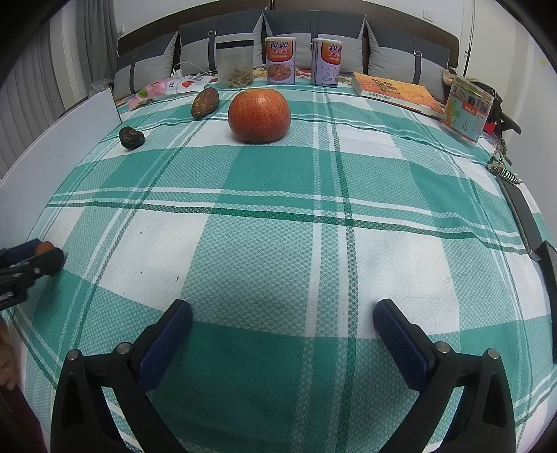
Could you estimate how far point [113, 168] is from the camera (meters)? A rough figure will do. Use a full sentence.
As far as I can tell, point [113, 168] is 0.21 m from the camera.
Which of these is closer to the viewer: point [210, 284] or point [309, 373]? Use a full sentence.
Looking at point [210, 284] and point [309, 373], what sits nearer the lens is point [309, 373].
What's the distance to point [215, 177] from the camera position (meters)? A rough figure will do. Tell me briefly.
Point [215, 177] has a depth from the camera of 0.18 m.
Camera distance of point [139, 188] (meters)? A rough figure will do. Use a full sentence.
The distance from the camera to point [139, 188] comes out to 0.18 m.
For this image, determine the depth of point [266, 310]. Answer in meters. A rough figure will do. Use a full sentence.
From where the picture was taken, point [266, 310] is about 0.11 m away.
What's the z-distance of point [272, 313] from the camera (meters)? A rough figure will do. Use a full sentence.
From where the picture was taken, point [272, 313] is about 0.11 m away.
